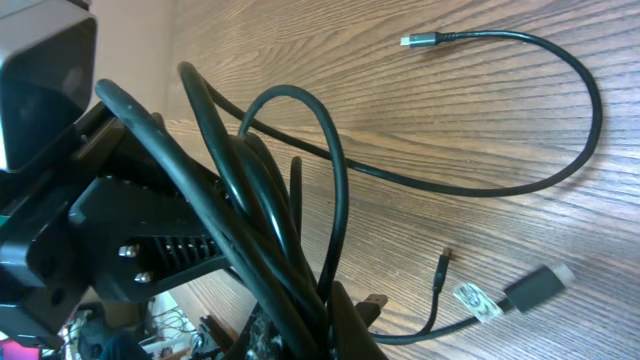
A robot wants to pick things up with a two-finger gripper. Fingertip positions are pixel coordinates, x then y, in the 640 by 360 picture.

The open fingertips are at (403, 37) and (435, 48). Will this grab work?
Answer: No

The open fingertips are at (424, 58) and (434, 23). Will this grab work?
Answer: Yes

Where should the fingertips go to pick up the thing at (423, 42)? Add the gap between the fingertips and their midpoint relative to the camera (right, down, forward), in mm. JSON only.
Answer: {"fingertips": [[423, 60], [431, 23]], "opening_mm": 33, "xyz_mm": [101, -125, 296]}

